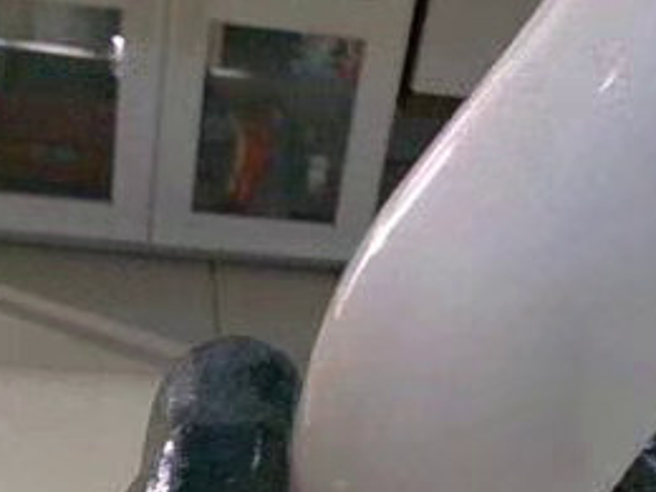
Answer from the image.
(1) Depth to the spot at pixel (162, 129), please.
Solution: About 56 inches.
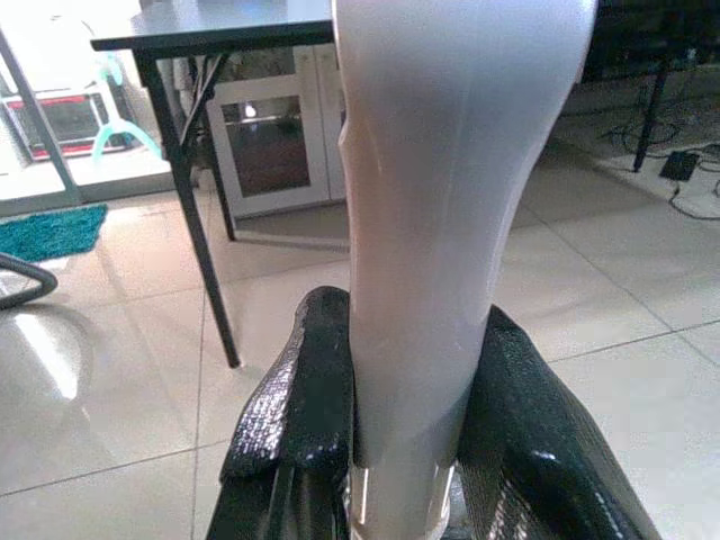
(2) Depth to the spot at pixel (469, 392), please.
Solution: About 3 inches.
